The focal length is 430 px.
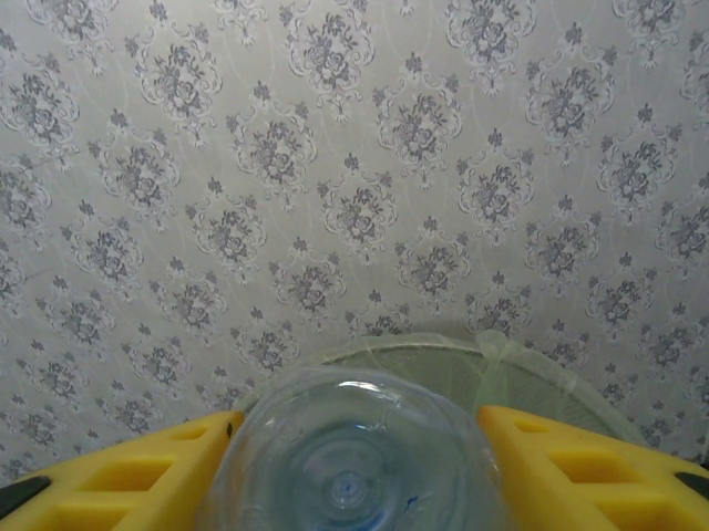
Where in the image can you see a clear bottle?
(355,444)

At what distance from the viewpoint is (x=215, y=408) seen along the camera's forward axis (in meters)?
0.477

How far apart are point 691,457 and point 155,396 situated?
0.628m

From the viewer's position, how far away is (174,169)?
35.5cm

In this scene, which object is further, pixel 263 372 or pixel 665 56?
pixel 263 372

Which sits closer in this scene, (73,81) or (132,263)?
(73,81)

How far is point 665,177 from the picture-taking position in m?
0.358

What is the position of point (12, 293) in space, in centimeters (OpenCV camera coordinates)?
(-32.8, 2.6, 40.9)

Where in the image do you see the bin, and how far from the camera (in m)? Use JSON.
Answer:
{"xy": [521, 377], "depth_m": 0.283}

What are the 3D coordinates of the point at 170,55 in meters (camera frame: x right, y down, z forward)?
(-0.137, -0.155, 0.316)

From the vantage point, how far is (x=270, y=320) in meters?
0.424

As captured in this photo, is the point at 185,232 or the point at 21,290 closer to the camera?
the point at 185,232

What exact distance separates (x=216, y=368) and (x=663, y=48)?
47.7 centimetres

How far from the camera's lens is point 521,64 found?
1.045ft

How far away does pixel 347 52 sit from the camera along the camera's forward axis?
0.315 meters

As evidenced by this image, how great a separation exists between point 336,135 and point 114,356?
32.3cm

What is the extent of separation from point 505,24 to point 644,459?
0.321 meters

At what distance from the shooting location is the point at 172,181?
360mm

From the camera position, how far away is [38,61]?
31.8 centimetres
